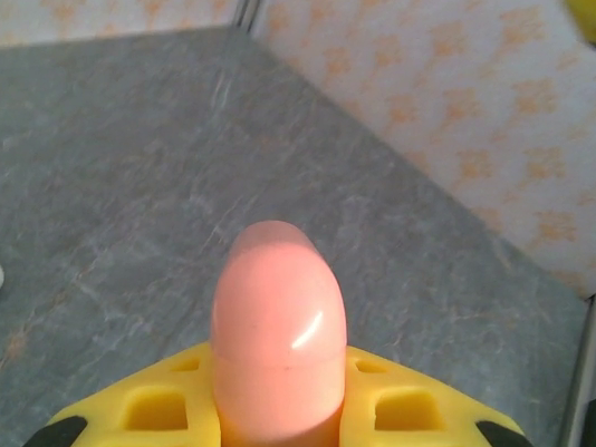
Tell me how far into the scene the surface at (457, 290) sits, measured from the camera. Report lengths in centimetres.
51.8 centimetres.
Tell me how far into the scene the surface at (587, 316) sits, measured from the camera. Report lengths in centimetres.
60.8 centimetres.
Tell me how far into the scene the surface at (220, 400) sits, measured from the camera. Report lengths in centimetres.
6.4 centimetres.
